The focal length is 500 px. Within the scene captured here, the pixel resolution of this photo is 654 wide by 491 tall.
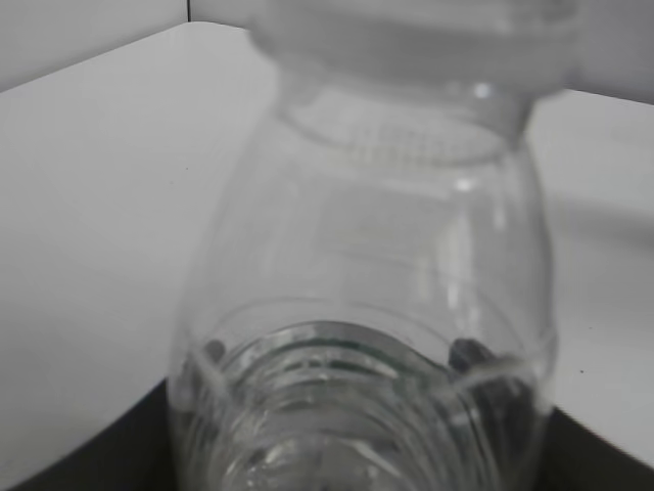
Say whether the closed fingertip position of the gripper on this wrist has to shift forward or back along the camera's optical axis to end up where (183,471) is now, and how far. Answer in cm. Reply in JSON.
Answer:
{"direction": "back", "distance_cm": 3.1}

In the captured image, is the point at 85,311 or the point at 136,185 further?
the point at 136,185

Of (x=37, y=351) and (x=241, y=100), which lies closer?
(x=37, y=351)

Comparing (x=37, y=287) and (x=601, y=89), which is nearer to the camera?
(x=37, y=287)

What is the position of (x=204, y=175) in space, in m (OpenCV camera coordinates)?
(-0.079, -0.035, 0.317)

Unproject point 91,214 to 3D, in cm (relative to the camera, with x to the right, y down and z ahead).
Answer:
(-12.6, -0.9, 26.7)

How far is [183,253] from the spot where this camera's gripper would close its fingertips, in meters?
0.158

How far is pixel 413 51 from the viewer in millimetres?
451

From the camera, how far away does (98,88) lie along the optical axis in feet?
1.274

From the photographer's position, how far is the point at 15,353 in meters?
0.193

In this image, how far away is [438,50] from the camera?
0.455 meters

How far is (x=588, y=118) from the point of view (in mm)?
454

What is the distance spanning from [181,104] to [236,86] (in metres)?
0.065

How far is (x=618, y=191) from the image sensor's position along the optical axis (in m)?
0.347

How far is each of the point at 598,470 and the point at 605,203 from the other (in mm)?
302

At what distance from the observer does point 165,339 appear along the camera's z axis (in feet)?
0.693

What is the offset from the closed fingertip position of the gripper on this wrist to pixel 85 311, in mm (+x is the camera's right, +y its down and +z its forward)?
(-106, 2, 94)

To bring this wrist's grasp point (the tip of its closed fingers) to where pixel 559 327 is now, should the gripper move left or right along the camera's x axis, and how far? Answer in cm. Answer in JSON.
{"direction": "right", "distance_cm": 10.1}

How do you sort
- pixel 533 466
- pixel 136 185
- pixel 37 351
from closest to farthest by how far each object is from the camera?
pixel 533 466 → pixel 37 351 → pixel 136 185

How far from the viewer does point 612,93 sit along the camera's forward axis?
0.525 meters

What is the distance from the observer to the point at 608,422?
0.190 meters

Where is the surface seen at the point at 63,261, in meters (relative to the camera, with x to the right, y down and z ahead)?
(-0.124, 0.014, 0.236)

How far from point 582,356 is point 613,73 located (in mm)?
407

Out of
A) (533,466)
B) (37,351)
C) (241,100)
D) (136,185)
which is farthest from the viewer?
(241,100)

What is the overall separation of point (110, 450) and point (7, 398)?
13.3 cm

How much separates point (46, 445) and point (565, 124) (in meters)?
0.425

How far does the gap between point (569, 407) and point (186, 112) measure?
0.319 m
